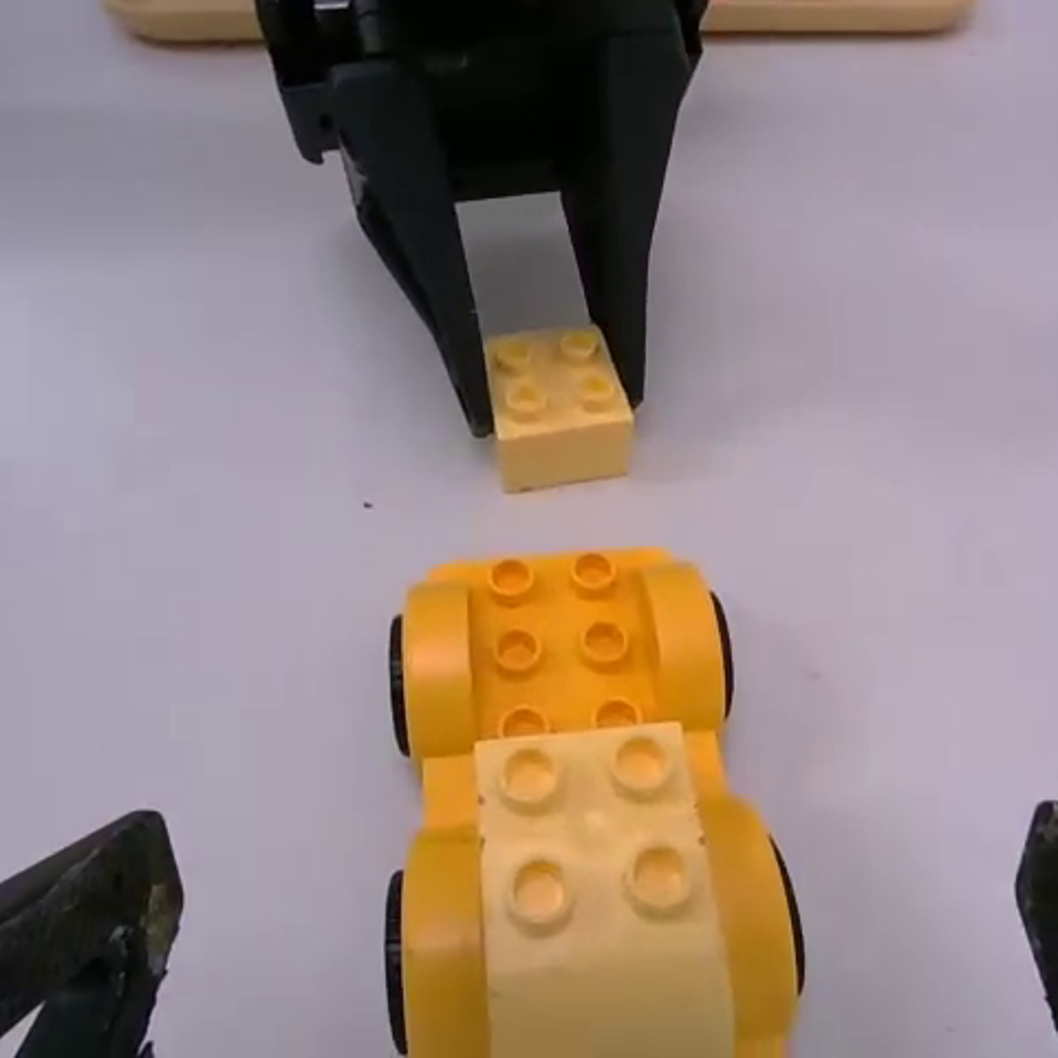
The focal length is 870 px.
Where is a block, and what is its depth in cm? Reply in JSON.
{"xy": [560, 406], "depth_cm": 20.0}
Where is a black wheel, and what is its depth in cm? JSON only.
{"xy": [395, 882], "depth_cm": 13.1}
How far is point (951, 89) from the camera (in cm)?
35.1
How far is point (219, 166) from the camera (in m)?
0.30
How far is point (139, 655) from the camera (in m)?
0.18
